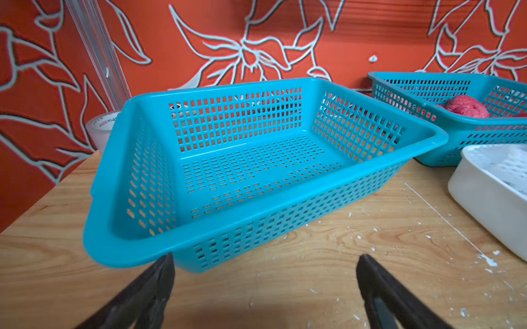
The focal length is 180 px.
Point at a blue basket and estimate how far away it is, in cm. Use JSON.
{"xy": [226, 165], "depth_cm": 31.6}
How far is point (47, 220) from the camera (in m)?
0.227
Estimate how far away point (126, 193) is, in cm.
14.0
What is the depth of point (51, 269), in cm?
18.5
